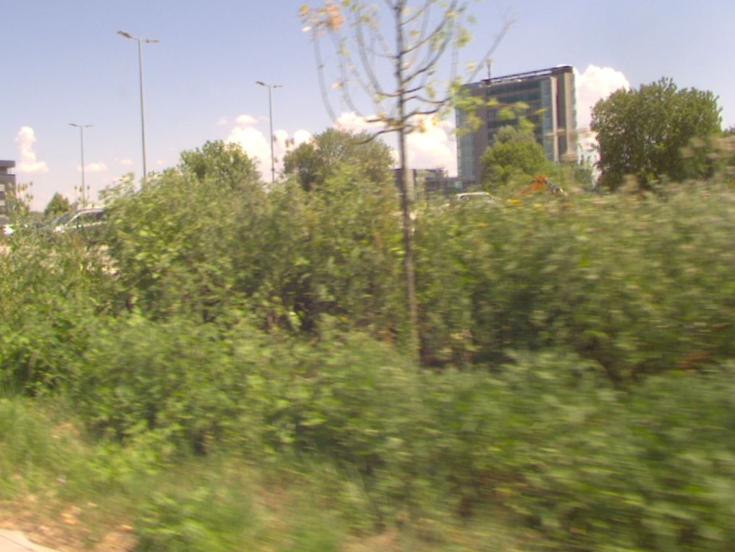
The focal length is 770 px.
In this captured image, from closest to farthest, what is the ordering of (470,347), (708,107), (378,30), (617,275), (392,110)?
(617,275)
(470,347)
(392,110)
(378,30)
(708,107)

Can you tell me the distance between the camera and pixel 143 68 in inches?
1510

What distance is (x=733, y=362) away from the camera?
199 inches

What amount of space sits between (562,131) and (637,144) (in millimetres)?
43567

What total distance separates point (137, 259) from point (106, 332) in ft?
2.33

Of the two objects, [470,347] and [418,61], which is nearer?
[470,347]

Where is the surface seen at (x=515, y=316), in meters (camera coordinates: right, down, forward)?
(0.99, 0.25, 5.38)

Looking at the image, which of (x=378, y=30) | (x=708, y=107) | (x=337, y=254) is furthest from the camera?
(x=708, y=107)

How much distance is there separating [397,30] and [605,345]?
9.85 feet

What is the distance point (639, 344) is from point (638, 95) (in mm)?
44409

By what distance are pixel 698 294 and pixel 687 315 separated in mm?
252

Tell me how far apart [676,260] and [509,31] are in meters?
2.36

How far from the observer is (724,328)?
191 inches

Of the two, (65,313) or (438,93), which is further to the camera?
(438,93)

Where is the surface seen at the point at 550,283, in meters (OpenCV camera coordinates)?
(1.11, 0.03, 4.90)

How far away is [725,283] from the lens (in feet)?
16.2

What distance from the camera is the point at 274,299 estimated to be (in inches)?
278

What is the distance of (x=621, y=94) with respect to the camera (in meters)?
45.9

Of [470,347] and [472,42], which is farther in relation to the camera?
[472,42]

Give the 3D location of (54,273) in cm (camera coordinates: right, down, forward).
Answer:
(-324, -2, 776)

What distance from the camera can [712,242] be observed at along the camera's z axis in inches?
196

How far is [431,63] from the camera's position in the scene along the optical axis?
20.2 feet

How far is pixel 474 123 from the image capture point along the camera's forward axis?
729cm
